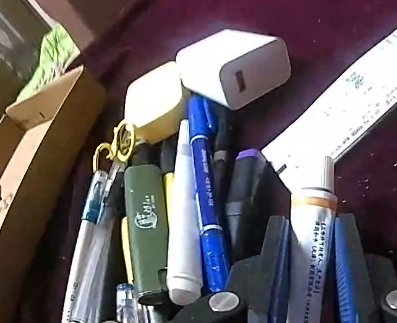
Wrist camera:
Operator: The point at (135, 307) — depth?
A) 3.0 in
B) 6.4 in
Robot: B) 6.4 in
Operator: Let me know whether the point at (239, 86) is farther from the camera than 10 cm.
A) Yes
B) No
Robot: A) Yes
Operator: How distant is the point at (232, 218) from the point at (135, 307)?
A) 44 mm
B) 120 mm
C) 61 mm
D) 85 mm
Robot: C) 61 mm
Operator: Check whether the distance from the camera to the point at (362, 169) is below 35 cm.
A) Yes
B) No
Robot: A) Yes
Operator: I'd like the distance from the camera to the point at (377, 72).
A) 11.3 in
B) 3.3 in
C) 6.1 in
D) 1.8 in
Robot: C) 6.1 in
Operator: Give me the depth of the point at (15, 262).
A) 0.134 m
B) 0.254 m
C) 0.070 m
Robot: B) 0.254 m
